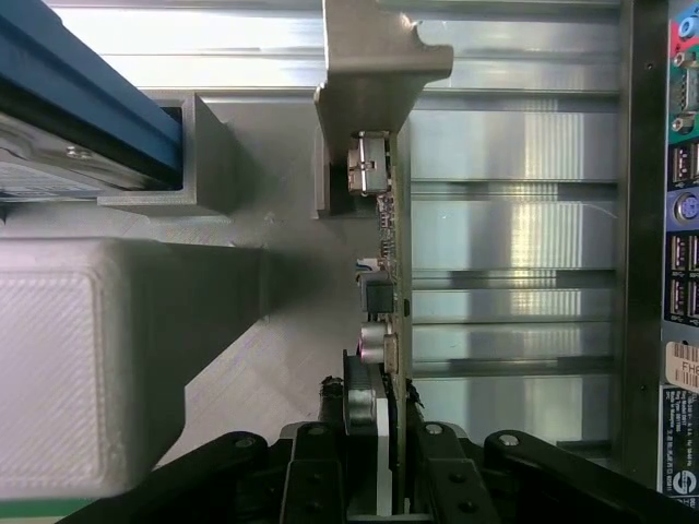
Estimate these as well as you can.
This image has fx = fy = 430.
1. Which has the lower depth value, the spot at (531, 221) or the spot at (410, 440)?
the spot at (410, 440)
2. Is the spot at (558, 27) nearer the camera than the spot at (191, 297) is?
nope
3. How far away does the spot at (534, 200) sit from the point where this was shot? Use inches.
7.5 in
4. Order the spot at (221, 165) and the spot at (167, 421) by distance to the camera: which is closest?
the spot at (167, 421)
